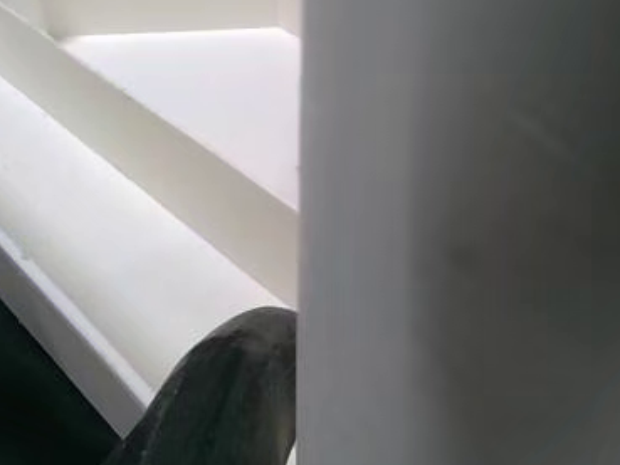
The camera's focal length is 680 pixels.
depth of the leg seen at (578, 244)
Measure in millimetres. 49
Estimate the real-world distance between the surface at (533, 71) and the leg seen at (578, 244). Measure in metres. 0.013
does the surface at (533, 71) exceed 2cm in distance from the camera yes
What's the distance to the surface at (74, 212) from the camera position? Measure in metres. 0.199
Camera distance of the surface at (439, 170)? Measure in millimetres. 51
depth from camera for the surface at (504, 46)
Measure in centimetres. 4.6
